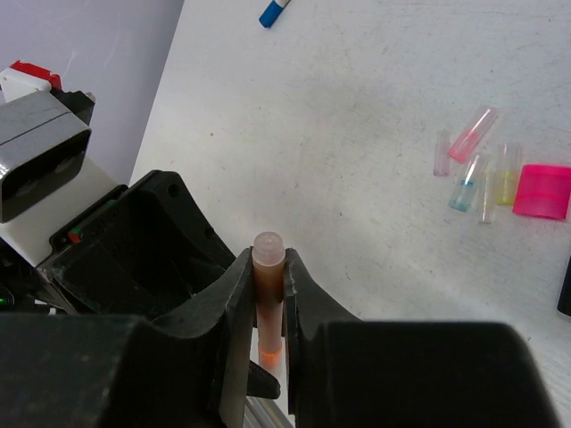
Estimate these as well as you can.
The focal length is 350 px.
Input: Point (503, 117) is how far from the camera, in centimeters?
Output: Close to 23.5 centimeters.
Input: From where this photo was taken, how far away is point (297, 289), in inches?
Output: That's 3.9 inches.
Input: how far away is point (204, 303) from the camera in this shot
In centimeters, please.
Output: Looks like 8.9 centimeters.
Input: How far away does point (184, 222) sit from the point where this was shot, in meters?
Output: 0.193 meters or so.
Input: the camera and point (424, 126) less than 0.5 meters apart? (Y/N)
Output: Y
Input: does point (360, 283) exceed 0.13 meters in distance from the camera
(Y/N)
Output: Y
